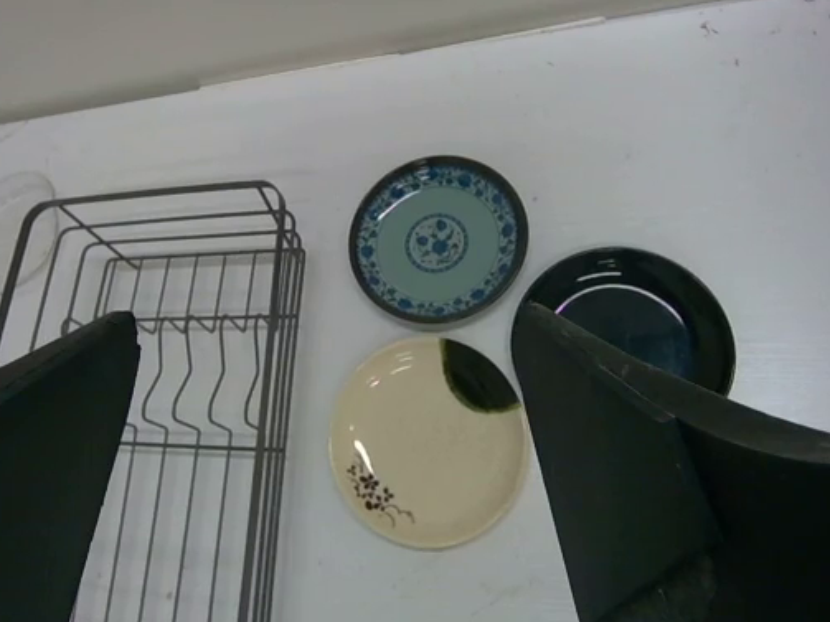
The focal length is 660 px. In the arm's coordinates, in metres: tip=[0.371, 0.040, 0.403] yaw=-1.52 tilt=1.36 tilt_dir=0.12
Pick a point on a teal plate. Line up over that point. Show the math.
Teal plate: pixel (438, 236)
Spot straight below the gripper: (504, 492)
Offset right in the picture: about -0.031 m
Offset up in the picture: about 0.207 m
Picture right, in the arm's axes = (cos(yaw), sin(yaw)) = (cos(-1.52), sin(-1.52)) = (0.051, -0.999)
Picture up, in the arm's axes = (-sin(yaw), cos(yaw)) = (0.999, 0.051)
Move = offset right * picture right + offset up * picture up = -0.031 * (0.051, -0.999) + 0.207 * (0.999, 0.051) = (0.205, 0.042) m
Target = tip + move = (0.371, 0.040) + (0.205, 0.042) = (0.576, 0.082) m
Length of the move = sqrt(0.205^2 + 0.042^2) = 0.209 m
Lined up before moving (within 0.02 m)? 0.209 >= 0.02, so no
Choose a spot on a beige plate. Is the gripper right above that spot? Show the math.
Beige plate: pixel (428, 426)
Spot straight below the gripper: (504, 492)
Offset right in the picture: about -0.052 m
Offset up in the picture: about 0.051 m
Picture right, in the arm's axes = (cos(yaw), sin(yaw)) = (cos(-1.52), sin(-1.52)) = (0.051, -0.999)
Picture up, in the arm's axes = (-sin(yaw), cos(yaw)) = (0.999, 0.051)
Move = offset right * picture right + offset up * picture up = -0.052 * (0.051, -0.999) + 0.051 * (0.999, 0.051) = (0.048, 0.055) m
Target = tip + move = (0.371, 0.040) + (0.048, 0.055) = (0.419, 0.095) m
Length of the move = sqrt(0.048^2 + 0.055^2) = 0.073 m
Lined up (within 0.02 m)? 0.073 >= 0.02, so no
